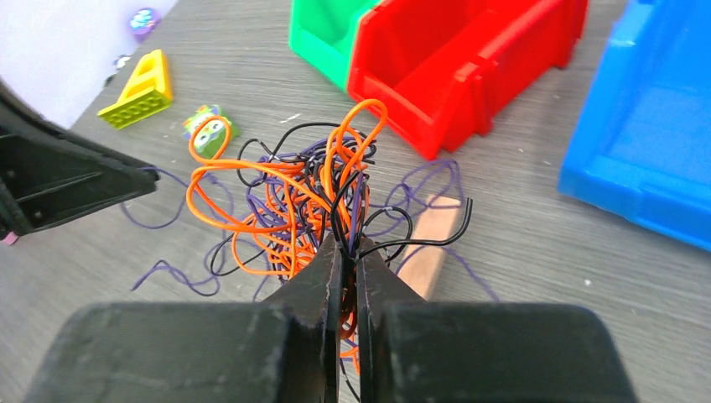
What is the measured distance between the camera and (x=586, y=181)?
0.204 metres

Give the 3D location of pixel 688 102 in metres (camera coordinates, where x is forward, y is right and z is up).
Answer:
(0.249, 0.229, 0.069)

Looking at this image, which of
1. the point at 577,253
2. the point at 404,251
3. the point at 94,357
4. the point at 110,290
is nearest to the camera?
the point at 94,357

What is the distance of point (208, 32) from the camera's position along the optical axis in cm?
56.3

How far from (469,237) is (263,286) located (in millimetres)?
171

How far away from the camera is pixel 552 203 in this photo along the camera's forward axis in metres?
0.252

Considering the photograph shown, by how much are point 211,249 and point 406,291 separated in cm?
29.8

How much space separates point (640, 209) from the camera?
0.646ft

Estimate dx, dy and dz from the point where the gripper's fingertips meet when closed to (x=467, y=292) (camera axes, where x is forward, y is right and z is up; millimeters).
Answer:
(95, 77, -44)

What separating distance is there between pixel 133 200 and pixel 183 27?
345 millimetres

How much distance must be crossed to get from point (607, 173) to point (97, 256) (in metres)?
0.478

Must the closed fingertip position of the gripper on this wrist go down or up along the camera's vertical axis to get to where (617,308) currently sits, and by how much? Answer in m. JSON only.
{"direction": "down", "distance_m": 0.045}

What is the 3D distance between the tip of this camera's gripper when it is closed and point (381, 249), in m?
0.133

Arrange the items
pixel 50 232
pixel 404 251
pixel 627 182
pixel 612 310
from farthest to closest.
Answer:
pixel 50 232 > pixel 404 251 > pixel 612 310 > pixel 627 182

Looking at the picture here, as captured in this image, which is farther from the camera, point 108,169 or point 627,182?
point 108,169

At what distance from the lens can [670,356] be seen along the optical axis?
0.192 m

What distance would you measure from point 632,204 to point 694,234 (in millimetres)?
33

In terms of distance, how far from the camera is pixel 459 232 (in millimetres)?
258

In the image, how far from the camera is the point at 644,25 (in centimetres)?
16.6

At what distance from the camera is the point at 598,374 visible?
3.1 cm

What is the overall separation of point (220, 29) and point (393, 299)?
0.594 meters

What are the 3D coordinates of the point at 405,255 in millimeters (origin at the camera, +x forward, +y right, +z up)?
(259, 34, -38)

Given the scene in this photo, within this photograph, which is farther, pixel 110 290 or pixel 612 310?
pixel 110 290

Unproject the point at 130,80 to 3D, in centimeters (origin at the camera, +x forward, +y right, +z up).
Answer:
(54.4, -34.4, 18.6)

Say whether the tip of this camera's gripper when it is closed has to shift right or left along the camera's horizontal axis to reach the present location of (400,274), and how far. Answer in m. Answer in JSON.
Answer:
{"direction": "right", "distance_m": 0.033}

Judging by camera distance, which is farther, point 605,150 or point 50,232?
point 50,232

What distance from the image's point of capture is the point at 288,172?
0.166 meters
